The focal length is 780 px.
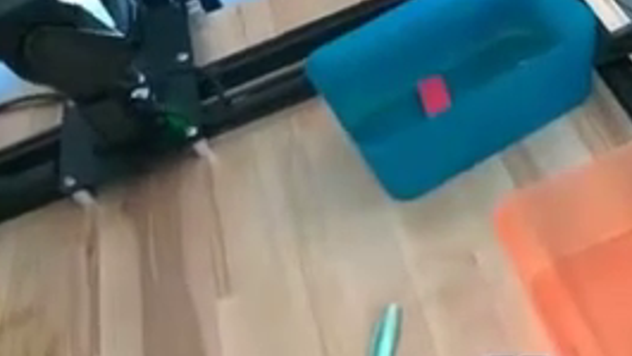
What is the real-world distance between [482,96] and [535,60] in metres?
0.04

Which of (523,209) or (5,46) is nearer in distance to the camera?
(523,209)

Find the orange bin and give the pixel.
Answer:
(614, 314)

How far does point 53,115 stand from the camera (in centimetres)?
78.0

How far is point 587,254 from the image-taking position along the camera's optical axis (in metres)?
0.46

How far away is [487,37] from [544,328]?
27.0 centimetres

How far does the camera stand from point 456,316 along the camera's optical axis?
473 millimetres

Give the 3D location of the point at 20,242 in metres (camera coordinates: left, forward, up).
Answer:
(0.238, 0.682, -0.055)

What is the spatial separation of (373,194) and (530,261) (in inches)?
5.75

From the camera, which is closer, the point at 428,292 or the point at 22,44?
the point at 428,292

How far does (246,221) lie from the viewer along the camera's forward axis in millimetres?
600

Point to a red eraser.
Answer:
(435, 96)

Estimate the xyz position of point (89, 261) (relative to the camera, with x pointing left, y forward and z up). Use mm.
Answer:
(172, 635, -66)

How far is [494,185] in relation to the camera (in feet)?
1.75

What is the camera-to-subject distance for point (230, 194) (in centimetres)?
62.8

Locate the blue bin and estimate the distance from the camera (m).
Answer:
[494, 84], 0.514 m

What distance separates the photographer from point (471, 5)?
60.5 cm

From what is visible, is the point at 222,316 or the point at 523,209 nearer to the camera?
the point at 523,209

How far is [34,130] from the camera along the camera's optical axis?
77.6 cm

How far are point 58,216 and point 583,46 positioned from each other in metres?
0.44
